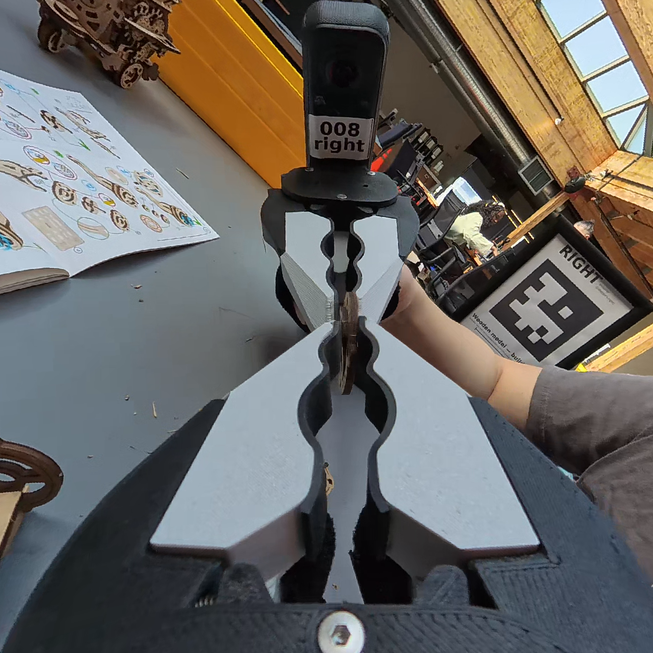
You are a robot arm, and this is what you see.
The distance of the built wooden model @ (103, 12) from the yellow bin @ (212, 53) is about 15.0 cm.
Comparing how far the spot at pixel (91, 360) and the yellow bin @ (212, 53) are from the camera, the farther is the yellow bin @ (212, 53).
In camera coordinates, the grey table @ (135, 347) has a depth of 20.3 cm.
